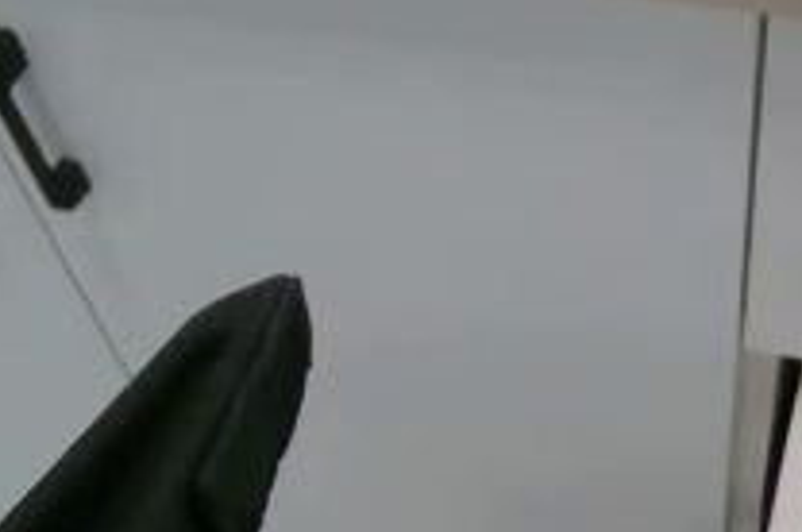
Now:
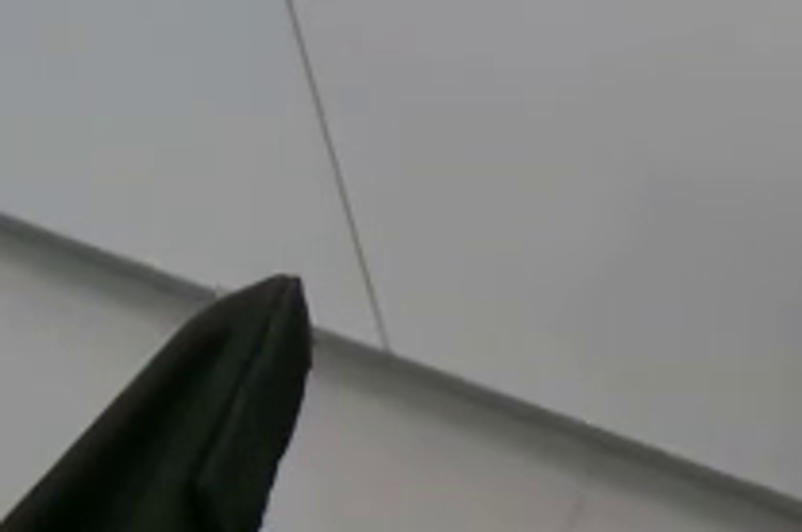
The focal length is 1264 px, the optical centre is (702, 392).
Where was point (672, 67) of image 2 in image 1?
[466, 401]
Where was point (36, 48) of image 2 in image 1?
out of view
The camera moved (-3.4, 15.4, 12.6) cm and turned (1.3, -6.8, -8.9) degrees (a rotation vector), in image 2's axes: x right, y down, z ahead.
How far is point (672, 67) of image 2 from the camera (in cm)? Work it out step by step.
In image 1: (466, 401)
Lens distortion: small
Without the rotation = (466, 401) rotated by (-1.3, 6.8, 8.9) degrees = (617, 405)
Disparity in y = 405 - 67 = 338 px
Pixels from centre = 405 - 392 = 13 px
Depth = (focal length * move down - pixels from centre * move ahead) / disparity = (1264 * 15.4 - 13 * 12.6) / 338 = (19465.6 - 163.8) / 338 = 19301.8 / 338 = 57.1 cm
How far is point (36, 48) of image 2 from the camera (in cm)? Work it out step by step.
In image 1: out of view, so can't triangulate
Estimated depth: about 77.5 cm
